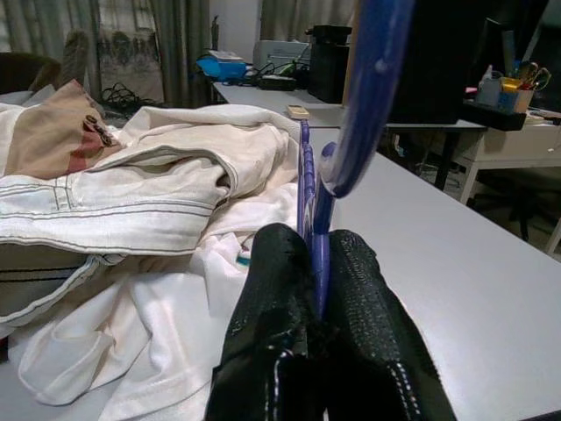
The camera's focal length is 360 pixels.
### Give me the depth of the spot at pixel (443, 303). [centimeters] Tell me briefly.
Approximately 29.0 cm.

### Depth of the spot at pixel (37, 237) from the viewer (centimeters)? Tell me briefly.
It's 17.1 cm away.

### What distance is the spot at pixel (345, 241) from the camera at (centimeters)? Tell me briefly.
Around 8.0 cm.

